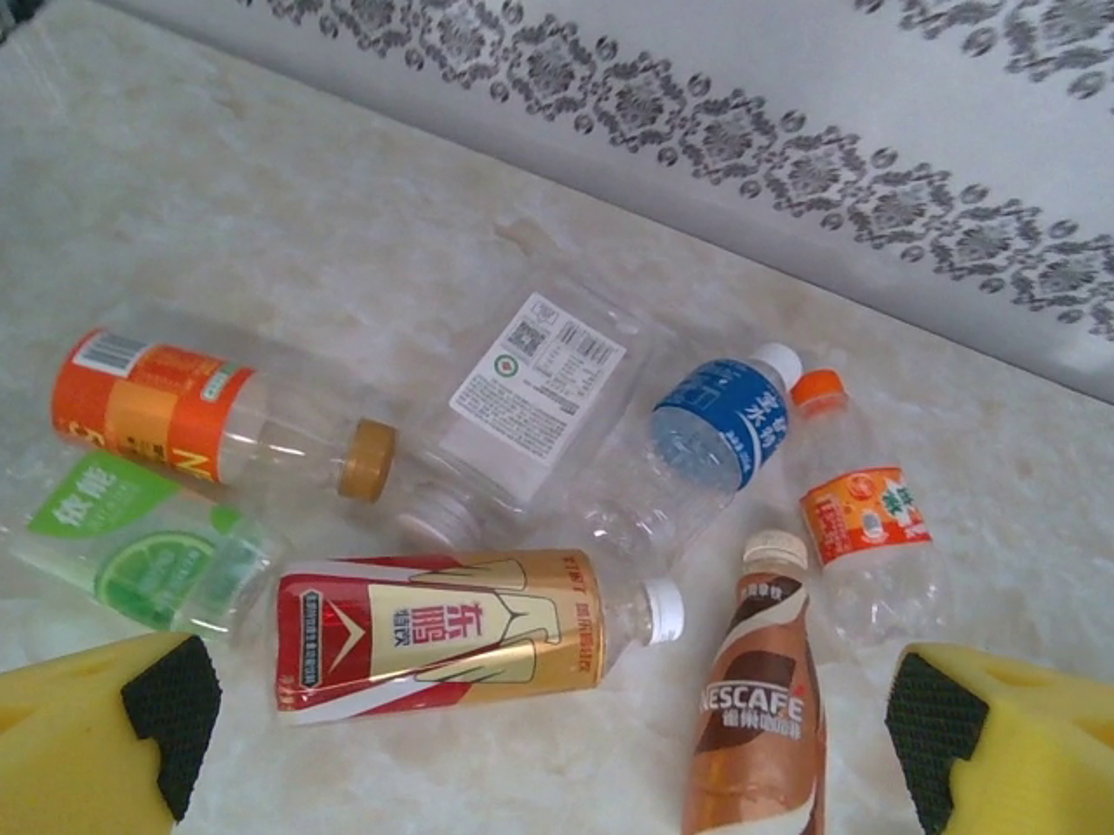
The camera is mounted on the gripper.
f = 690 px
For a robot that picked up the smooth printed label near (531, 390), which way would it carry it to reach the bottle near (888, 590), left or right in the frame? Answer: right
To reach the bottle, which vertical direction in the picture must the smooth printed label travel? Answer: down
Can you confirm whether the bottle is narrower than 1.5 inches? Answer: no
Is the smooth printed label less than 3 inches wide from edge to edge? Answer: yes
